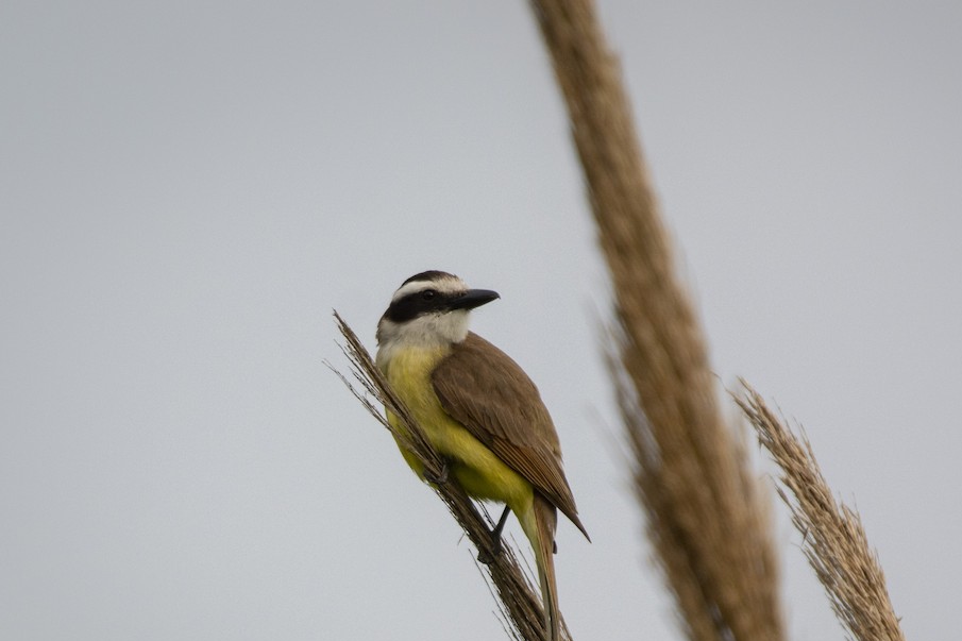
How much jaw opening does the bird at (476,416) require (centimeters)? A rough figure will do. 8 cm
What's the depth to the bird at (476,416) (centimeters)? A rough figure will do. 94 cm
